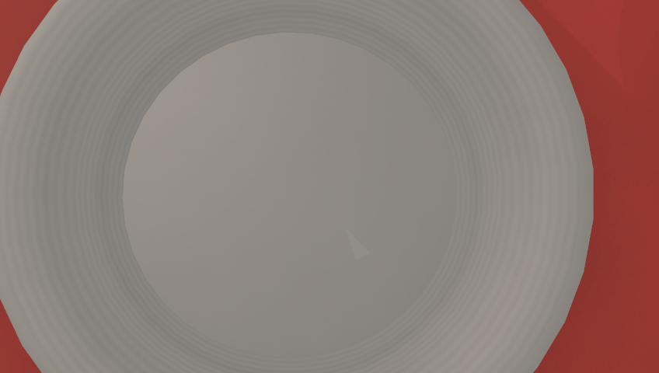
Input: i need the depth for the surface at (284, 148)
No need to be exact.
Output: Around 37 centimeters
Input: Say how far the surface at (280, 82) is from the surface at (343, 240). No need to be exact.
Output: Around 5 centimeters
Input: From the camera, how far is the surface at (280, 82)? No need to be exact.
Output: Around 38 centimeters
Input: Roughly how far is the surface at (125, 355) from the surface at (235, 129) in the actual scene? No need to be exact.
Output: Around 7 centimeters
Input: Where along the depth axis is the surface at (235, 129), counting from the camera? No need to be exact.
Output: Around 37 centimeters
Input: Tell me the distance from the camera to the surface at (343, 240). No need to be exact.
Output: Around 37 centimeters
